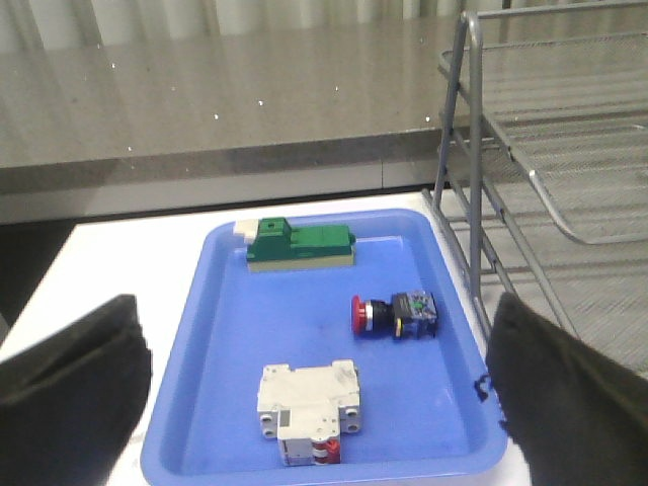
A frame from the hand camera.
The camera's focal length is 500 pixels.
> depth of the point at 282,109
70.9 cm
> Not the pixel distance, the real one: how far is the point at 497,416 from the point at 455,301?
11.7 cm
> Which is nearest the camera out of the point at 246,389 and the point at 497,416?
The point at 497,416
> Need depth of the point at 455,301 from the camera.
45.5 cm
> which is nearer, the point at 386,199 or the point at 580,408
The point at 580,408
> At what distance from the camera does the point at 10,400 appear?
6.6 cm
